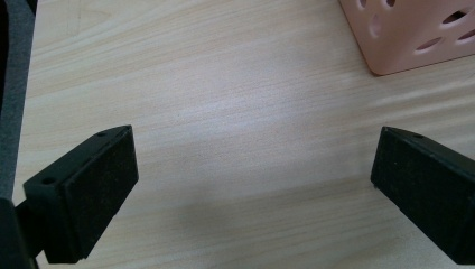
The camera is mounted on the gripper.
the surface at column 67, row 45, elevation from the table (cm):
0.0
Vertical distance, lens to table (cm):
11.6
